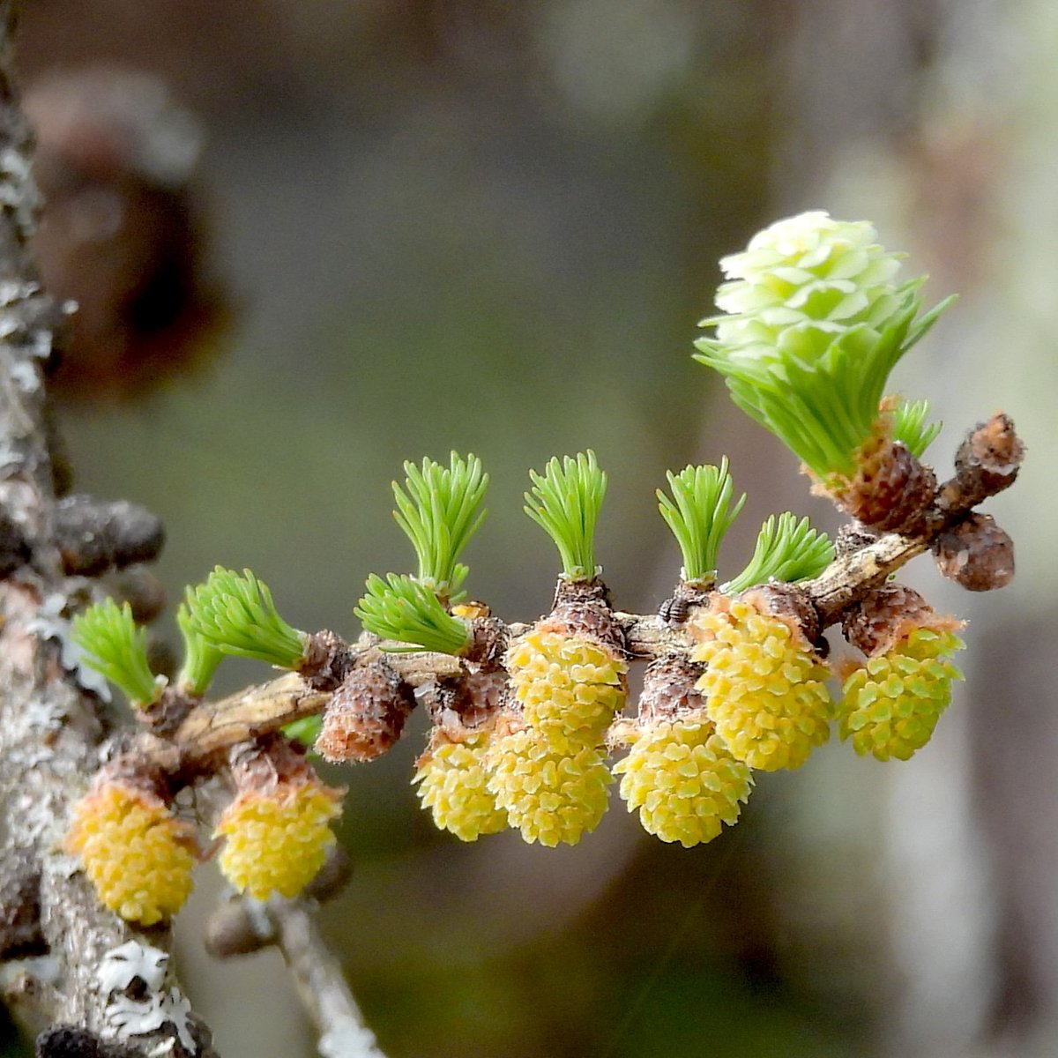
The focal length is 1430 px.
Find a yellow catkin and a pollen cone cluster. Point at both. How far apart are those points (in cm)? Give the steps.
Yellow catkin: at (761, 686), depth ≈ 6.0 cm
Pollen cone cluster: at (559, 730), depth ≈ 6.3 cm
Difference across the image ≈ 0.9 cm
Depth difference = 6.3 − 6.0 = 0.3 cm
Straight-line distance = √(difference across the image² + depth difference²) = √(0.9² + 0.3²) = 0.9 cm
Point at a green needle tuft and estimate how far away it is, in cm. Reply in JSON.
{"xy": [441, 517], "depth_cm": 7.1}
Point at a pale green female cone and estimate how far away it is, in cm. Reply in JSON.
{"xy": [814, 335], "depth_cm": 5.7}
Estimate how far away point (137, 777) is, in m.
0.080
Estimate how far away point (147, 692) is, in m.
0.081
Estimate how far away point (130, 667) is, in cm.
8.0
